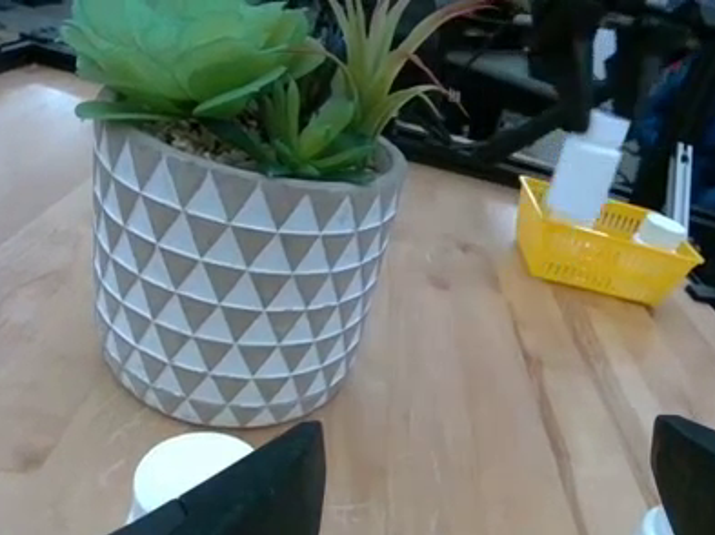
**Tell me if the bottle @ (590, 155) would slide into a 0.029m opening without touching the sides.**
no

**What would the bottle @ (590, 155) measure tip to tip (meters)? No need to be exact.**
around 0.07m

**Which is the far one, the basket @ (577, 255) or the bottle @ (590, 155)?**
the basket

